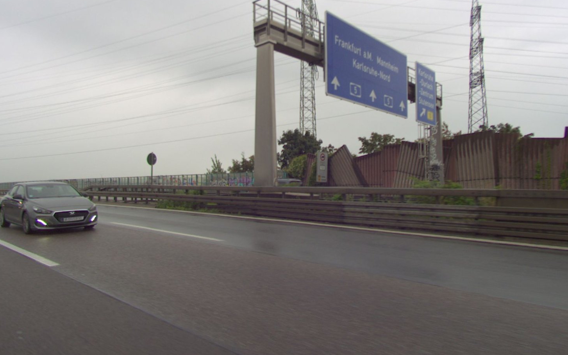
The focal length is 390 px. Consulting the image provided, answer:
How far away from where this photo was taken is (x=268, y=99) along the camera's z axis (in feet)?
54.4

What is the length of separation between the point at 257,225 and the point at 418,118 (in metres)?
18.6

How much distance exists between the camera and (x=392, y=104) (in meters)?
24.2

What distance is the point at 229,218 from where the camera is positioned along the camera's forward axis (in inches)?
597

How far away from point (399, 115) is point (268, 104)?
1156 cm

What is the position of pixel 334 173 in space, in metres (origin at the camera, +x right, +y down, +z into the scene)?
(5.11, -0.42, 39.23)

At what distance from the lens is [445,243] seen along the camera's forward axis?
9.91m

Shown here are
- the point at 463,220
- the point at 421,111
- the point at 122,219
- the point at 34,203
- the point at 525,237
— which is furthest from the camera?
the point at 421,111

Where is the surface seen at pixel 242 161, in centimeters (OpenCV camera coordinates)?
(-610, -234, 5710)

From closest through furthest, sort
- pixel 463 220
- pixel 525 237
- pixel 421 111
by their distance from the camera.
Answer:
pixel 525 237 → pixel 463 220 → pixel 421 111

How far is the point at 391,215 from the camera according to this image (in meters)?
12.1

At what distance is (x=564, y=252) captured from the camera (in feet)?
26.8

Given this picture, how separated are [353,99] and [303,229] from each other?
37.9ft

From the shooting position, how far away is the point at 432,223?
1042 centimetres

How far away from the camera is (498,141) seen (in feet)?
95.5

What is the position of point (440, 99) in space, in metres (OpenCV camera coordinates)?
(12.44, -6.03, 31.10)

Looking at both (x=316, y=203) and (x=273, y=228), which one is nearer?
(x=273, y=228)

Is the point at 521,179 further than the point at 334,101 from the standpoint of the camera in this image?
Yes

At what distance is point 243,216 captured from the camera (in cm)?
1535

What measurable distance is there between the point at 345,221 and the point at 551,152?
2213cm

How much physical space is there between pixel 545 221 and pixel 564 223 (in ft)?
1.12

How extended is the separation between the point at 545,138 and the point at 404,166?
10415mm

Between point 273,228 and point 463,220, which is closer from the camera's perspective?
point 463,220
